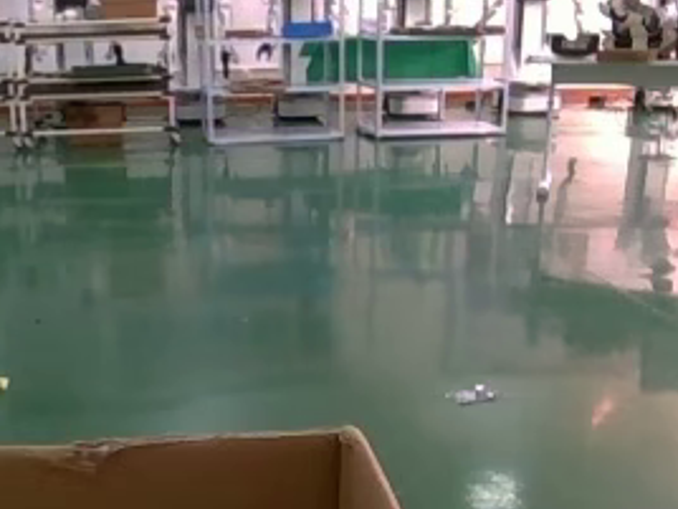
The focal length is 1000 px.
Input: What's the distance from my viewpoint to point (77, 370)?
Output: Depth: 2.928 meters.
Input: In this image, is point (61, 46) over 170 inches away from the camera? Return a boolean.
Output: true
